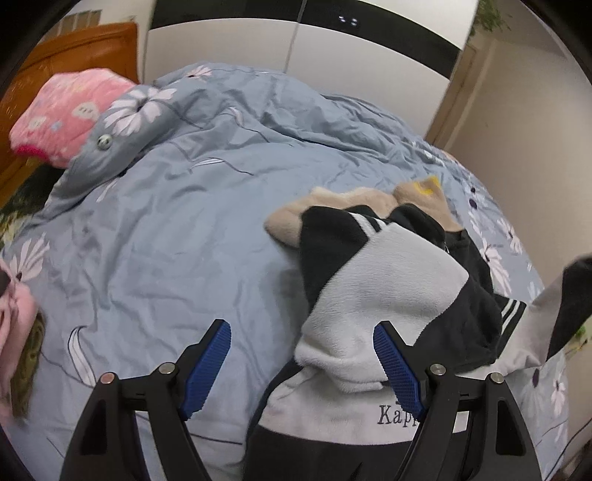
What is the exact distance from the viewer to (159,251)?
273 mm

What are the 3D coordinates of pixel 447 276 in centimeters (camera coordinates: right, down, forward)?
(16.1, 1.9, 20.6)

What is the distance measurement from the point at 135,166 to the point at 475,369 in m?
0.627

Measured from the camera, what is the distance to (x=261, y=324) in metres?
0.250

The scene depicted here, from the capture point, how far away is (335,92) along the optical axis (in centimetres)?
111.7

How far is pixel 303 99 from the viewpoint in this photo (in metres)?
0.546

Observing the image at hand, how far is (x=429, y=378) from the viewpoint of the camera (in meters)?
0.065

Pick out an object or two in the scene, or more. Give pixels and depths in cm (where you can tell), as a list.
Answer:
- wooden headboard [74,48]
- beige garment [344,202]
- pink patterned pillow [67,111]
- blue flowered bedcover [178,222]: 30.4 cm

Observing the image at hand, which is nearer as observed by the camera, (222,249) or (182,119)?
(222,249)

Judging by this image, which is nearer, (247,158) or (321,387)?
(321,387)

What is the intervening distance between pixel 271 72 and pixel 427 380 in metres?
0.845

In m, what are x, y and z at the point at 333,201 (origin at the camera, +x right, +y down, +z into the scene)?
(0.061, -0.103, 0.391)

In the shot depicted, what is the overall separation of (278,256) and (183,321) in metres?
0.153

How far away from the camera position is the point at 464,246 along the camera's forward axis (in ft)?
0.833

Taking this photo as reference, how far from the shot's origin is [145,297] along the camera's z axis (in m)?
0.237

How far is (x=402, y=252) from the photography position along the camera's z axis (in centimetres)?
19.8

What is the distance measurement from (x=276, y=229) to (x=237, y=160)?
0.188m
